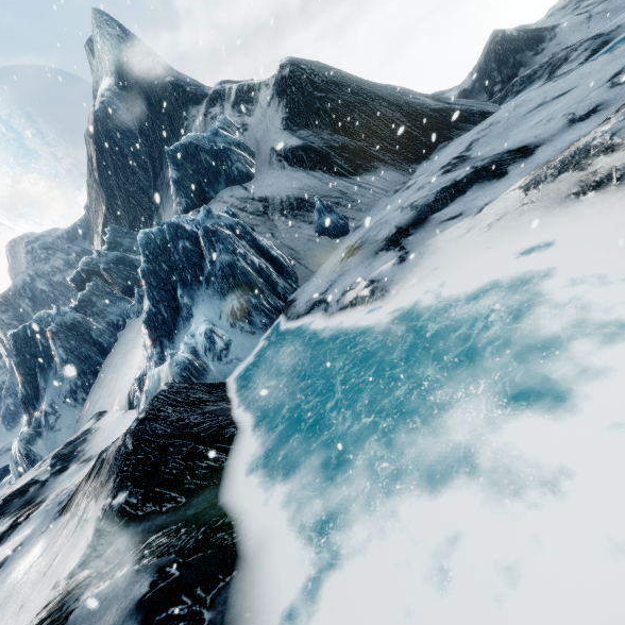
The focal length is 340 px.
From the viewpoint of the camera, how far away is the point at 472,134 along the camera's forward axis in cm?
1652

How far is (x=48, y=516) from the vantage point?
810 centimetres

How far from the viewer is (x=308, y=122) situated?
2084 cm

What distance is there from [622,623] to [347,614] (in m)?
1.91

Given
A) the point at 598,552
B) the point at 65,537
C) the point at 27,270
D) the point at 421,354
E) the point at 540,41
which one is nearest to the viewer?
the point at 598,552

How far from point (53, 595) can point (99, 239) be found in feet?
117

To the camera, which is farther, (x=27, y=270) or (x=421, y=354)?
(x=27, y=270)

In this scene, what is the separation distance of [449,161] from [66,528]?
16.2 metres

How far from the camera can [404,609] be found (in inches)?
106

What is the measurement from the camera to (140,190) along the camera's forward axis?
32.7 m

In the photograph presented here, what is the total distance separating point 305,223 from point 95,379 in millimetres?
15809

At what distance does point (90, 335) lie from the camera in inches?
866

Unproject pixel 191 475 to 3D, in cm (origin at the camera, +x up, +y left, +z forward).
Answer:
(-274, 204, 563)

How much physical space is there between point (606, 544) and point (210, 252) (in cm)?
1416

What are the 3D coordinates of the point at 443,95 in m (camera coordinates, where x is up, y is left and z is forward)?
(32.84, -19.75, 52.37)

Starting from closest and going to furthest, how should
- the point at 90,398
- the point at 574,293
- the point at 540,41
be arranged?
the point at 574,293 < the point at 90,398 < the point at 540,41

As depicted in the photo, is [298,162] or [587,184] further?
[298,162]

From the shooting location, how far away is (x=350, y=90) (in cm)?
2109

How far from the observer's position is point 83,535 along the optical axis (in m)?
5.40

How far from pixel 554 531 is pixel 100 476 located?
752 cm

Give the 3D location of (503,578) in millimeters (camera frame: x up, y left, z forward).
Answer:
(-1941, -1386, 2492)

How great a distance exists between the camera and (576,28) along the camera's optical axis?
23887 millimetres
